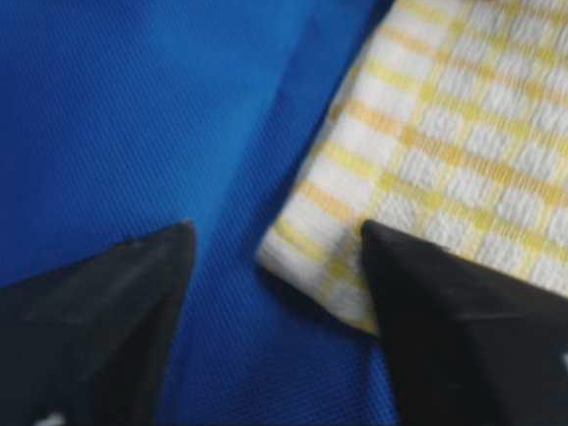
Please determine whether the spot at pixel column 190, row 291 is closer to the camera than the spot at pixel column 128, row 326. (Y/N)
N
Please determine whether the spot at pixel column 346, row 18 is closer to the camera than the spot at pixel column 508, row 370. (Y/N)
N
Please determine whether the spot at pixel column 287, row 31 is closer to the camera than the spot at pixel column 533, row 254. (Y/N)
N
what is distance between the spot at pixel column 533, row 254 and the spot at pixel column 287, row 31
It comes to 0.095 m.
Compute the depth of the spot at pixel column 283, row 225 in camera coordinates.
The spot at pixel column 283, row 225 sits about 0.165 m away.
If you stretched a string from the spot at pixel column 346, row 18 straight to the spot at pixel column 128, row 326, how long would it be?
Around 0.120 m.
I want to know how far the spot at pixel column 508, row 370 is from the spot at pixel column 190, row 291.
Looks like 0.098 m.
